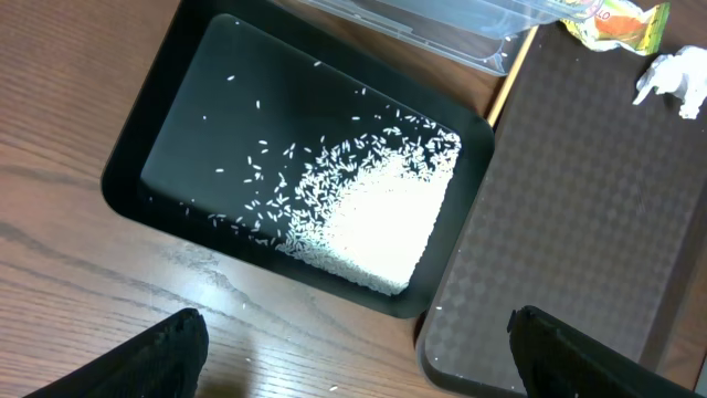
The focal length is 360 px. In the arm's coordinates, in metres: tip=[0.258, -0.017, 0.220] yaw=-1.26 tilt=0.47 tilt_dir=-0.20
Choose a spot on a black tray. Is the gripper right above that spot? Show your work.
Black tray: at (148, 195)
Going straight down, the gripper lands at: (291, 224)
Gap right in the picture: about -0.116 m
Gap up in the picture: about 0.026 m
Picture right, in the arm's axes = (cos(yaw), sin(yaw)) = (cos(-1.26), sin(-1.26)) = (0.306, -0.952)
Picture up, in the arm's axes = (-sin(yaw), cos(yaw)) = (0.952, 0.306)
Move = gap right * picture right + gap up * picture up = -0.116 * (0.306, -0.952) + 0.026 * (0.952, 0.306) = (-0.011, 0.118) m
New position = tip + move = (0.258, -0.017) + (-0.011, 0.118) = (0.247, 0.101) m
Distance to move = sqrt((-0.011)^2 + 0.118^2) = 0.119 m
Lined up (within 0.02 m)? 0.119 >= 0.02, so no
